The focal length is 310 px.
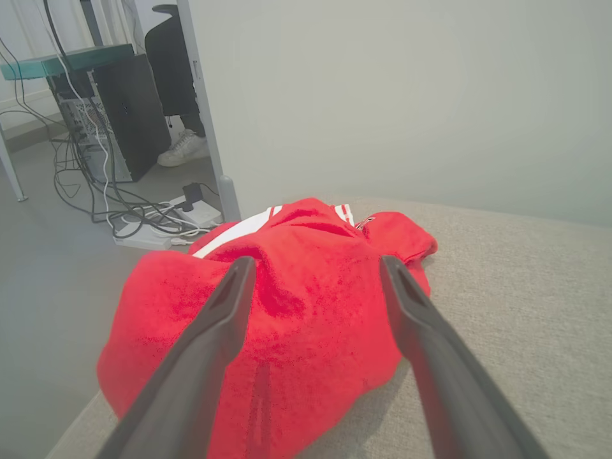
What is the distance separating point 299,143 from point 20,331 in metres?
0.79

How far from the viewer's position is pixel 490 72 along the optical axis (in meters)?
0.52

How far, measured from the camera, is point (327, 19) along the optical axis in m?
0.55

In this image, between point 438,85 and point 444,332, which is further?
point 438,85

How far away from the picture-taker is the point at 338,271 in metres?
0.16

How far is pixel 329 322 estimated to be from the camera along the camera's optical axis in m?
0.14

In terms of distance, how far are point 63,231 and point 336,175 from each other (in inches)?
37.92

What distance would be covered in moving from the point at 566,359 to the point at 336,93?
0.56 meters

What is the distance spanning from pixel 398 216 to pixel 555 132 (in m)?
0.47

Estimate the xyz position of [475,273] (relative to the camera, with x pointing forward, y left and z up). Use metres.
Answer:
(0.278, -0.157, -0.041)

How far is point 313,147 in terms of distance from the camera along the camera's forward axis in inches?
27.14

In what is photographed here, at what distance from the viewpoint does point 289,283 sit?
0.14 m

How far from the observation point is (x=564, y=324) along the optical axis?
22.2 cm

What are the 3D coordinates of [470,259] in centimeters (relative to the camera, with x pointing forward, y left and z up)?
(29.6, -16.2, -2.9)

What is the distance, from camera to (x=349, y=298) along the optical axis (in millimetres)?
153

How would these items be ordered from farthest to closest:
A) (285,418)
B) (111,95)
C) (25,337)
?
(111,95), (25,337), (285,418)

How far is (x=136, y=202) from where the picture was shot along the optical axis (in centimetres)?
120.6

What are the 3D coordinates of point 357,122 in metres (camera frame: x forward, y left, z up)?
(0.632, -0.104, 0.216)

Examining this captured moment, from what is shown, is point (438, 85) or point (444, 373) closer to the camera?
point (444, 373)

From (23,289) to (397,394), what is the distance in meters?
1.05

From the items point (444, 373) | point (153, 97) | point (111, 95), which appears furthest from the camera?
point (153, 97)

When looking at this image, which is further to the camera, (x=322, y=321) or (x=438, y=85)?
(x=438, y=85)

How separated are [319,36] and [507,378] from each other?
596 mm
